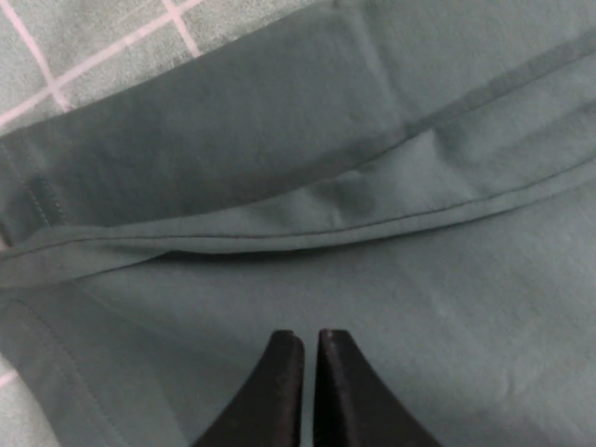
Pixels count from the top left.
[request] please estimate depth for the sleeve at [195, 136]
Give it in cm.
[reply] 18.3 centimetres
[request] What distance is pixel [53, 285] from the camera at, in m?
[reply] 0.200 metres
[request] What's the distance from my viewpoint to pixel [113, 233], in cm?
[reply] 19.6 centimetres
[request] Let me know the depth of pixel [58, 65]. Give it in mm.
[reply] 188 millimetres
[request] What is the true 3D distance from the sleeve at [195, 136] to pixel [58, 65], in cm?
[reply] 5.3 centimetres
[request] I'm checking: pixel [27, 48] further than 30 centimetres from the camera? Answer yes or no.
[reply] no
